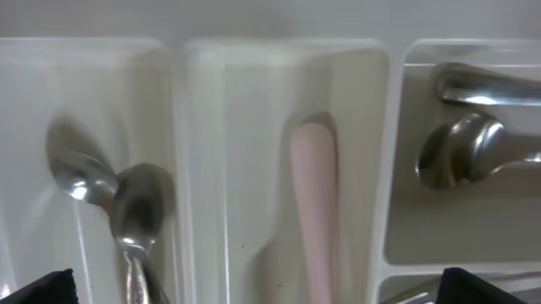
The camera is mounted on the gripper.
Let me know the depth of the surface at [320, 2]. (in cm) The depth is 14.0 cm.
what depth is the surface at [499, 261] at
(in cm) Looks like 17.6 cm.
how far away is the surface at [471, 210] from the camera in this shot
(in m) 0.205 m, roughly.
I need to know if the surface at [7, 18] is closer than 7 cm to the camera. No.
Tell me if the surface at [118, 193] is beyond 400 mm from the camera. No.
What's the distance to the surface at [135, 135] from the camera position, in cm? 19.5 cm.
